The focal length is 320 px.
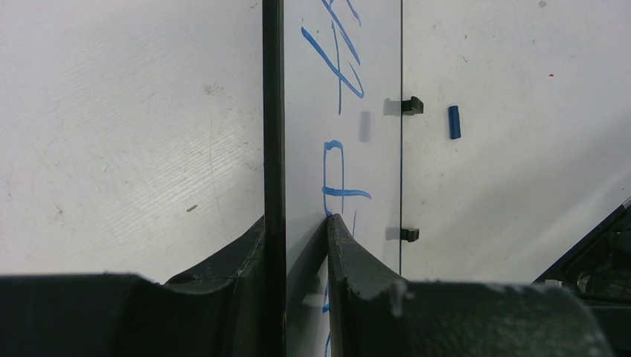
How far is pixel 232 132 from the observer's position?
349 millimetres

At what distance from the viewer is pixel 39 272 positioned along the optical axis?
31.4 cm

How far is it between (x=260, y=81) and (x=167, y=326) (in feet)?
1.109

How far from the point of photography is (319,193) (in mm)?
137

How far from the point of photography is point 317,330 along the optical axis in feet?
0.449

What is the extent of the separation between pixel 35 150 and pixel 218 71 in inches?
7.61

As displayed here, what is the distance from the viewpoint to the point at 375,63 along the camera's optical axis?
0.242 m

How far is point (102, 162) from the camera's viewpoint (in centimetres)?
32.2

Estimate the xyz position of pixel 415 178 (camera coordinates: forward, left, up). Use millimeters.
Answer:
(401, -127, 6)

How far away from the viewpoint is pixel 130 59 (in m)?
0.324

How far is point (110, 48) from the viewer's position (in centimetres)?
32.0

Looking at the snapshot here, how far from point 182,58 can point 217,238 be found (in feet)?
0.637

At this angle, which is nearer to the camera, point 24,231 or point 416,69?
point 24,231

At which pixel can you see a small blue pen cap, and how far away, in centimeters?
(455, 123), 40.2 centimeters

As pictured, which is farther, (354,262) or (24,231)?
(24,231)

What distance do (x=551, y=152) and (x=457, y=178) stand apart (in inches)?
6.13

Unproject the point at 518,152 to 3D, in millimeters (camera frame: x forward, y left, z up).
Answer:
(433, -278, 40)
